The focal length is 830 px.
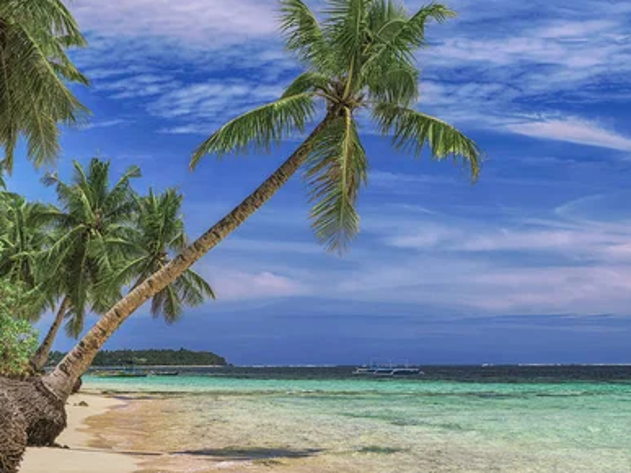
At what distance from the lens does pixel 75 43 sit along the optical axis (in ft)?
73.4

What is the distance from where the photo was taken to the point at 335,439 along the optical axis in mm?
18051

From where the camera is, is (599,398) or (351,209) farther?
(599,398)

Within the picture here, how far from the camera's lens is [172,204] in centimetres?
4028

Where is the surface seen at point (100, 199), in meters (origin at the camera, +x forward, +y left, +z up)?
(37.58, 9.65, 1.66)

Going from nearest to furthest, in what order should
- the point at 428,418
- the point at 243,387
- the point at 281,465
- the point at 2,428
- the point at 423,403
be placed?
1. the point at 2,428
2. the point at 281,465
3. the point at 428,418
4. the point at 423,403
5. the point at 243,387

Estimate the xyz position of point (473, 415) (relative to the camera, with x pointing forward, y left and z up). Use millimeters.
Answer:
(26493, -5008, -5641)

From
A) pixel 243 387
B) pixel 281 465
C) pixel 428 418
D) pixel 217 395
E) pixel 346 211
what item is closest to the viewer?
pixel 281 465

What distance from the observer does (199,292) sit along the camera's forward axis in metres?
41.2

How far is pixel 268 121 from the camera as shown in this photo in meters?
17.0

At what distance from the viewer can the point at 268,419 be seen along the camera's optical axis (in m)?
24.5

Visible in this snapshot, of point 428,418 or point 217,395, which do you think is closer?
point 428,418

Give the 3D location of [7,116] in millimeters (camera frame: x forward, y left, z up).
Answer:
(18892, 6956, 2711)

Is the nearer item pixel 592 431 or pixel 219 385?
pixel 592 431

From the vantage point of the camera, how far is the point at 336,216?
17.5 metres

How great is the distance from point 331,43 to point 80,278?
22725 millimetres

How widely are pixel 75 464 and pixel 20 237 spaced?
29.2 metres

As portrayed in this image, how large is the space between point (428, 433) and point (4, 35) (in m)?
13.2

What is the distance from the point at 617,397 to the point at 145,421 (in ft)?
84.0

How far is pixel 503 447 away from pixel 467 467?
3.39m

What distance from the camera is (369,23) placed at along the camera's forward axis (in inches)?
695

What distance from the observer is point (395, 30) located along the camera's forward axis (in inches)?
680

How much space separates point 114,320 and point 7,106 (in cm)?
563
